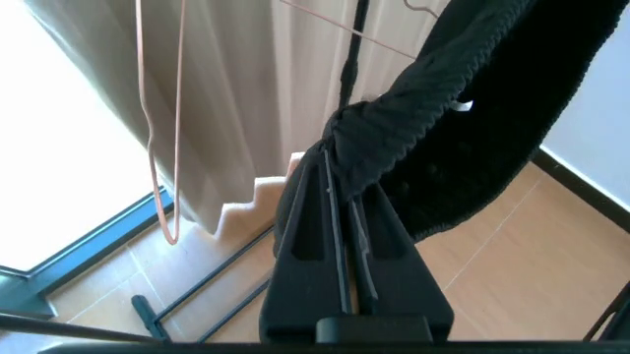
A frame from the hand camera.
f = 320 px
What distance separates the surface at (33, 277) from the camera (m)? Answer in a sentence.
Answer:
The estimated depth of the surface at (33, 277) from the camera is 1.113m.
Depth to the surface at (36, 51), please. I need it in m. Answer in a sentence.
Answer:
Measured from the camera, the surface at (36, 51) is 0.669m away.
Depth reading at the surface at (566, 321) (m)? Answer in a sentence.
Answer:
The distance between the lens and the surface at (566, 321) is 1.293m.
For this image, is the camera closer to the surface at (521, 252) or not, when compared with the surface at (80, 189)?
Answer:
No
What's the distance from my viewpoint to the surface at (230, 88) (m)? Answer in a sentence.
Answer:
The depth of the surface at (230, 88) is 0.826m.
